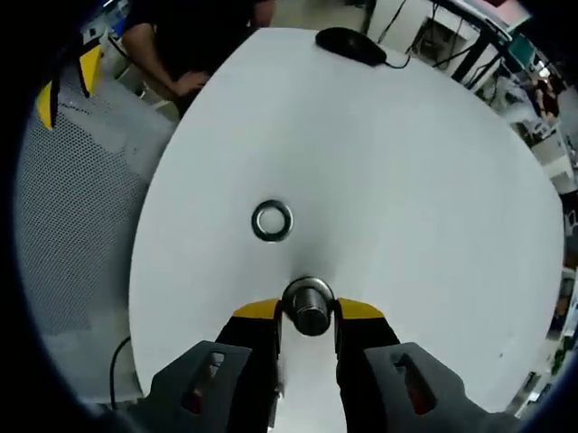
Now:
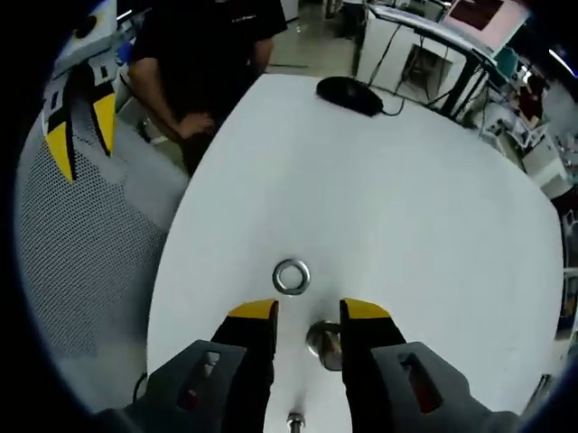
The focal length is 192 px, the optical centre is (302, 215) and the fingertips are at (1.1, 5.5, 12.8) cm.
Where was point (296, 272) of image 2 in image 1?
[279, 216]
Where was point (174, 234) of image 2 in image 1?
[158, 182]
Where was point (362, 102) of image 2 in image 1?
[364, 53]
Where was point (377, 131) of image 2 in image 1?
[379, 85]
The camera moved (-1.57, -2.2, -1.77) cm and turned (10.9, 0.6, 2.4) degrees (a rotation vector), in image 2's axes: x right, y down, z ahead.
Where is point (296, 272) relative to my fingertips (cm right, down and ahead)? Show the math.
In image 1: (279, 216)
Lens distortion: small
With the camera's turn undone = (279, 216) rotated by (-10.9, -0.6, -2.4) degrees = (277, 254)
Shift in x = 277 - 296 = -19 px
Pixels from centre = 277 - 302 = -25 px
Depth = (focal length · move right - pixels from centre · move ahead) / shift = (192 · (-1.57) - (-25) · (-1.77)) / (-19) = (-301.44 - 44.25) / (-19) = -345.69 / (-19) = 18.2 cm
Right of the camera ≈ -0.5 cm
Down from the camera ≈ 5.6 cm
Offset = (right, down, depth) - fingertips = (-0.5, 5.6, 18.2) - (1.1, 5.5, 12.8) = (-1.6, 0.1, 5.4) cm
Would the fingertips close on that exact spot? no
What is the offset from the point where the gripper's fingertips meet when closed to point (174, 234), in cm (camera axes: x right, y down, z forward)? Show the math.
In image 1: (158, 182)
Lens distortion: too large to triangulate
Depth by eye ≈ 19.1 cm
Right of the camera ≈ -15.2 cm
Down from the camera ≈ 2.2 cm
Offset = (right, down, depth) - fingertips = (-15.2, 2.2, 19.1) - (1.1, 5.5, 12.8) = (-16.3, -3.3, 6.3) cm
Would the fingertips close on that exact spot? no
